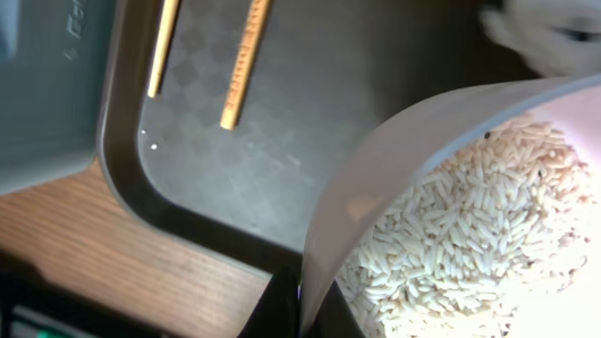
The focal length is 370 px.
Roughly how far is the surface at column 161, row 213 from the white scrap at column 574, row 25 in the actual scene? Tell me briefly.
Answer:
I get 21.7 centimeters.
Along the viewing direction, how far away is the white scrap at column 574, row 25? Tell me briefly.
Answer:
Approximately 14.1 centimeters.
By what amount is the surface at column 161, row 213 deeper than the surface at column 463, row 57? Tell me briefly.
Answer:
Depth difference is 4.7 centimeters.
Report the depth value at the surface at column 166, row 222. Tell me briefly.
Answer:
About 21.4 centimeters.
does the surface at column 50, row 167 sit further than 30 centimeters away from the lens
Answer:
No.
